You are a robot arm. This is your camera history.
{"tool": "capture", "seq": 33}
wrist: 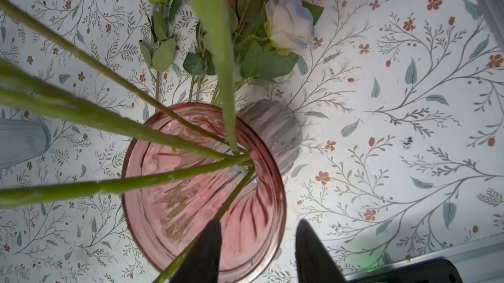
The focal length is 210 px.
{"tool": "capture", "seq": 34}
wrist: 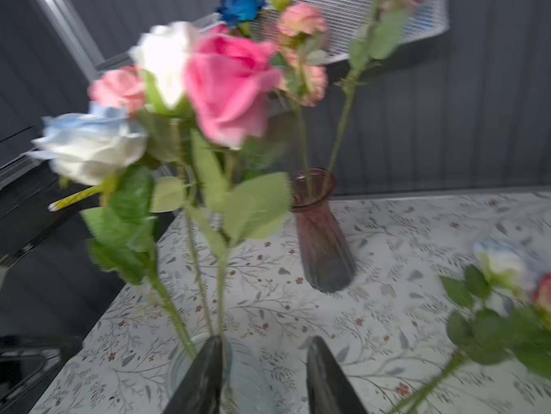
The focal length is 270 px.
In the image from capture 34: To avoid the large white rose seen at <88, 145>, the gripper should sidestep right.
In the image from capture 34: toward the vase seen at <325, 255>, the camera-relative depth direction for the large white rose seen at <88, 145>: farther
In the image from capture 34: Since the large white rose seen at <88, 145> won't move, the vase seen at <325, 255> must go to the left in the image to meet it.
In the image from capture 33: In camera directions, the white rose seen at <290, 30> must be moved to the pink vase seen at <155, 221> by 104mm to the left, 158mm down and 122mm back.
